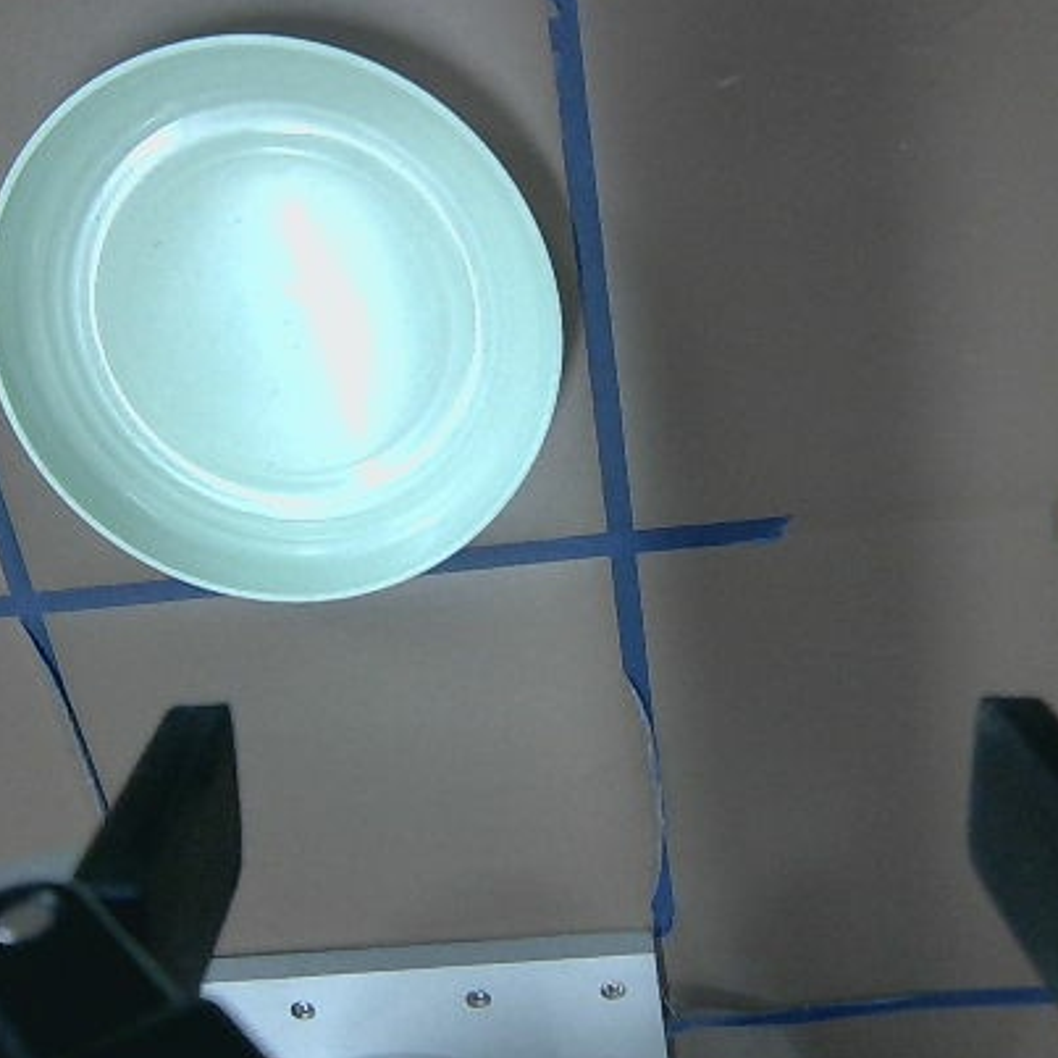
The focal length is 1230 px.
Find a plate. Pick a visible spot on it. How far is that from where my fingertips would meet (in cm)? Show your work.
Where the fingertips would meet: pixel (602, 728), depth ≈ 15.9 cm
Plate: pixel (274, 329), depth ≈ 42.8 cm
Ahead = object depth - fingertip depth = 42.8 - 15.9 = 26.9 cm
Right of the fingertips ≈ -9.5 cm
Down from the fingertips ≈ -7.4 cm
Total distance = √(ahead² + right² + down²) = √(26.9² + (-9.5)² + (-7.4)²) = 29.5 cm
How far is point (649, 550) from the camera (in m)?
0.46
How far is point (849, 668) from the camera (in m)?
0.48
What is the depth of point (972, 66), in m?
0.39
